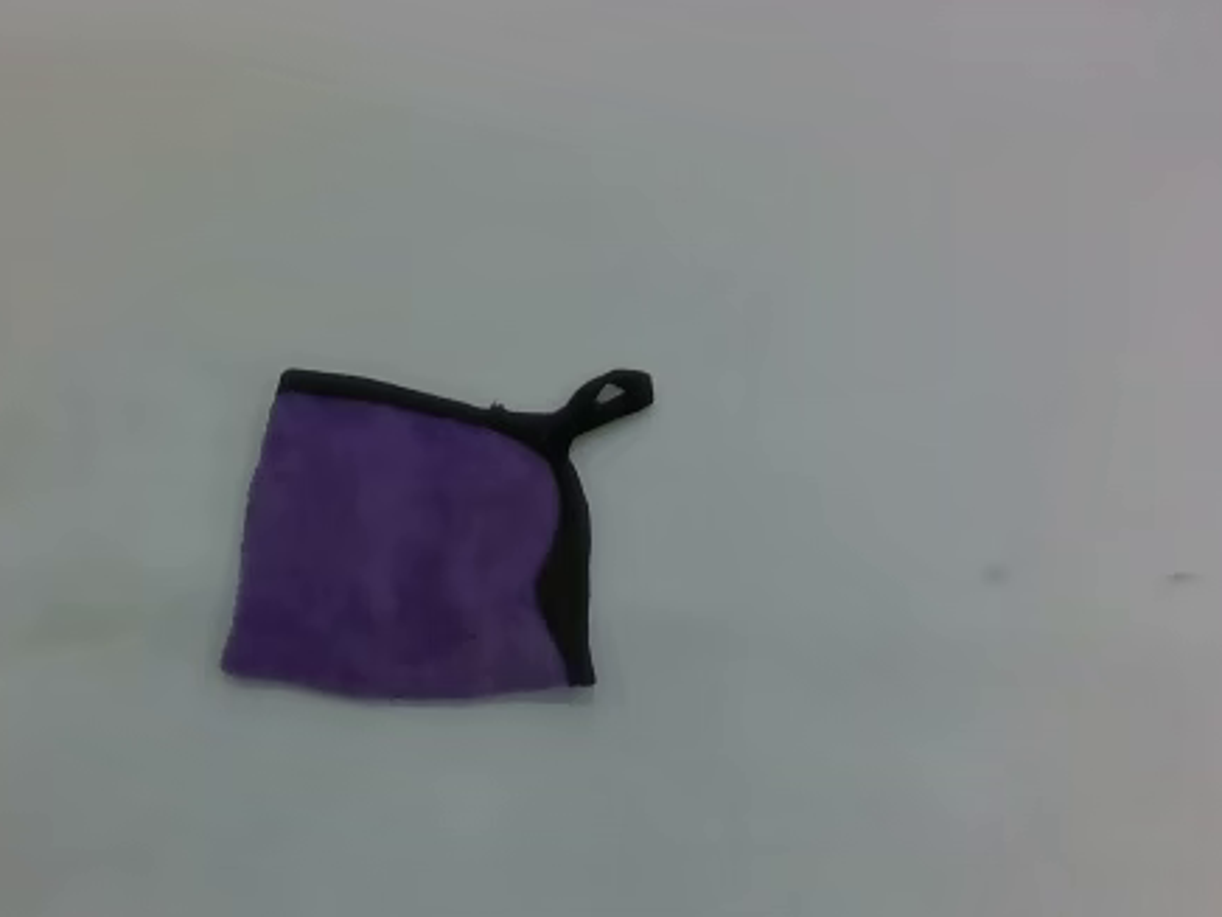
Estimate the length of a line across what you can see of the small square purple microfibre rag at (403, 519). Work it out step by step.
Physical span ≈ 11.5 cm
Opposite edges: (249, 494), (587, 549)
Span in the image = √((587 − 249)² + (549 − 494)²) = 342 px
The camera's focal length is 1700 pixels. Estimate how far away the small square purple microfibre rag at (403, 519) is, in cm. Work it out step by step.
Distance = focal length × physical span / span in the image = 1700 × 11.5 / 342 = 57.2 cm
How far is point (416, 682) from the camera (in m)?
0.541
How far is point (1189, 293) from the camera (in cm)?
62.2
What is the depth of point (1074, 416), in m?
0.595
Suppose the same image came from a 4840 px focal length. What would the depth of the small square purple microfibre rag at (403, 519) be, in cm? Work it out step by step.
Distance = focal length × physical span / span in the image = 4840 × 11.5 / 342 = 162.7 cm
